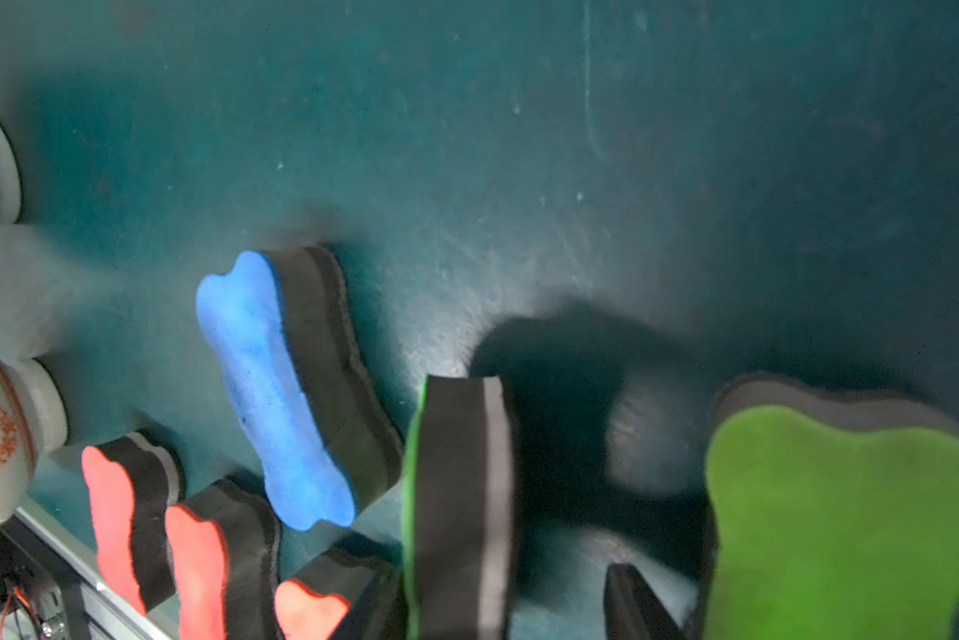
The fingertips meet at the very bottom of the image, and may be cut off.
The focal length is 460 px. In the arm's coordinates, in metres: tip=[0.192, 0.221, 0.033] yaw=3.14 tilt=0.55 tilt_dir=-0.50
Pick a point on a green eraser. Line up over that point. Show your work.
Green eraser: pixel (455, 504)
Spot straight below the gripper: (512, 606)
Gap right in the image ≈ -0.008 m
Gap up in the image ≈ 0.023 m
Image right, in the arm's axes = (cos(yaw), sin(yaw)) = (cos(3.14), sin(3.14)) = (-1.000, 0.002)
Image up, in the arm's axes = (-sin(yaw), cos(yaw)) = (-0.002, -1.000)
Move = gap right × image right + gap up × image up = -0.008 × (-1.000, 0.002) + 0.023 × (-0.002, -1.000) = (0.008, -0.023) m
New position = tip + move = (0.192, 0.221) + (0.008, -0.023) = (0.200, 0.198) m
Length of the move = √(0.008² + (-0.023)²) = 0.024 m
Lined up before the move (within 0.02 m)? 0.024 ≥ 0.02, so no
